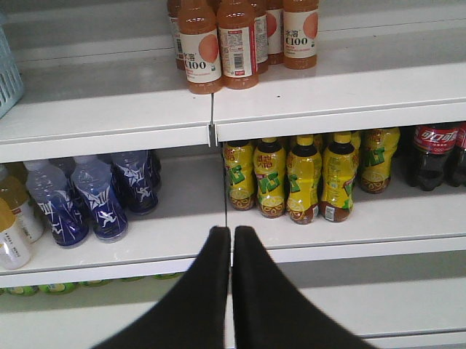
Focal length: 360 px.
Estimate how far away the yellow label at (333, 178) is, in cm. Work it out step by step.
Real size ≈ 5.5 cm
Edges: (323, 177), (353, 180)
Apparent size = √((353 − 323)² + (180 − 177)²) = 30 px
Depth = focal length × real size ÷ apparent size = 360 × 5.5 ÷ 30 = 66.0 cm
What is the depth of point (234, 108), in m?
0.58
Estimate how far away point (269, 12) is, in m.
0.67
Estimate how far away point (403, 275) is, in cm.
93.7
